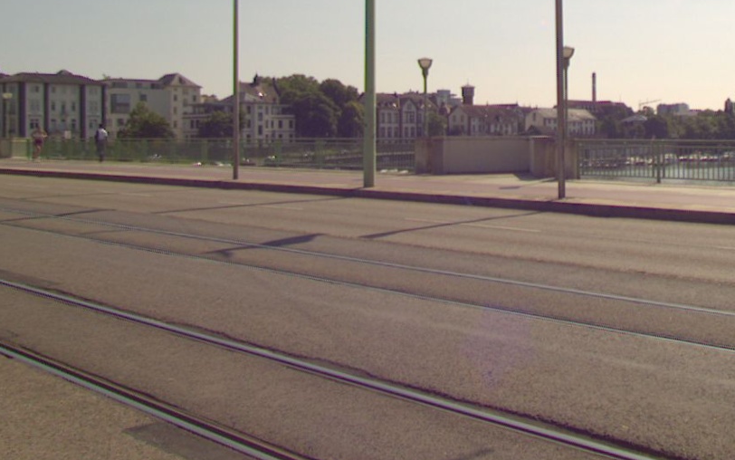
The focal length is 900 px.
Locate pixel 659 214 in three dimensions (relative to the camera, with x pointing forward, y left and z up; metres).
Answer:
(15.68, -5.21, 0.24)

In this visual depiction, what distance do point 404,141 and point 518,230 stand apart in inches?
580

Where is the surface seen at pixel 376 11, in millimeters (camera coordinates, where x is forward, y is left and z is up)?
(22198, -227, 5272)

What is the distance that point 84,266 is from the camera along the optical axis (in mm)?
9817

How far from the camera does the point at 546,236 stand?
12.8m

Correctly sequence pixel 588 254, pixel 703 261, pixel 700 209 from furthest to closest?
pixel 700 209 > pixel 588 254 > pixel 703 261

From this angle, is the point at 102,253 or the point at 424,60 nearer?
the point at 102,253

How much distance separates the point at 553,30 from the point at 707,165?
555 centimetres

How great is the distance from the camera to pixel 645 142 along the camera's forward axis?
2164cm

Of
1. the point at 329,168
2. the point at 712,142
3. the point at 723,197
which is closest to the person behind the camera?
the point at 723,197

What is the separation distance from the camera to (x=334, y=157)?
30.9m

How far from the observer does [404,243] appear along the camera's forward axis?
1239cm

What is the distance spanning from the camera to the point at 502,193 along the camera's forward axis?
20035 millimetres

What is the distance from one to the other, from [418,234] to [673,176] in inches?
407

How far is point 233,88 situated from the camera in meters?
26.9

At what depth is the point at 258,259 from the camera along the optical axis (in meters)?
9.94

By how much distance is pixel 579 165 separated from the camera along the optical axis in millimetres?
23126

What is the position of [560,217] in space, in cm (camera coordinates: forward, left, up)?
(1633, -355, 19)

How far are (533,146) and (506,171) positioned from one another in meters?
1.78

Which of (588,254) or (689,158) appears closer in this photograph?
(588,254)

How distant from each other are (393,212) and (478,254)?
7716 mm

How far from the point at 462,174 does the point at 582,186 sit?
6.04 metres

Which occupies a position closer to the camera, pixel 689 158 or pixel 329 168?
pixel 689 158
